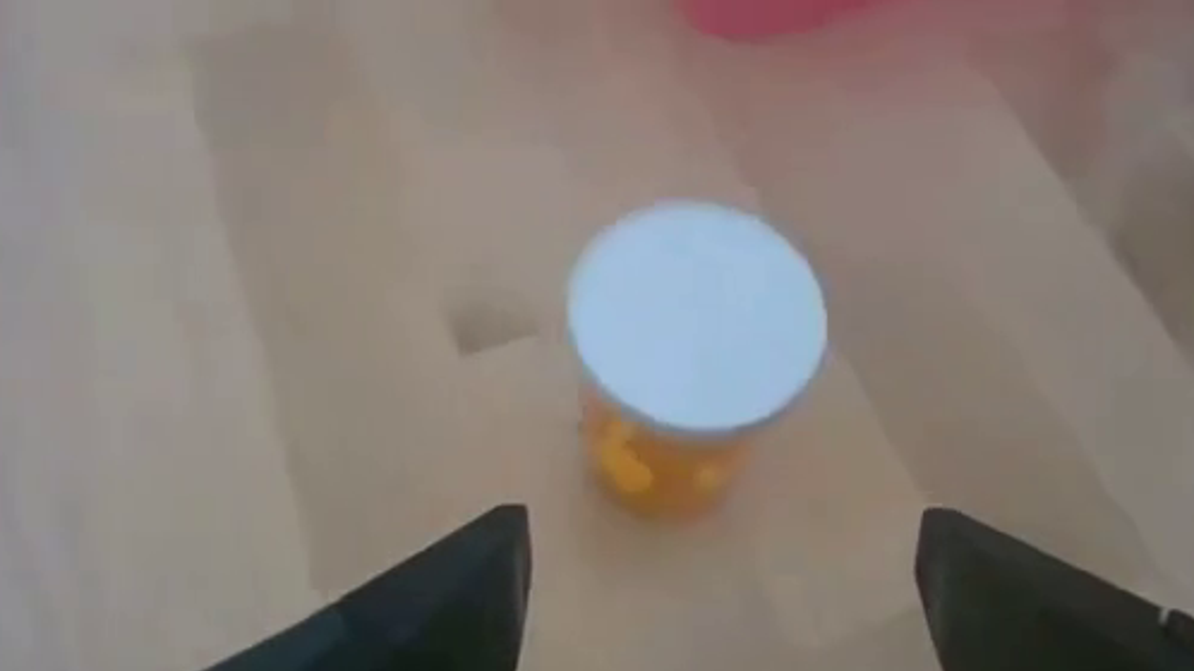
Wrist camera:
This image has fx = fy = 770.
[request] What's the white cap's width? Round it.
[reply] 5 cm
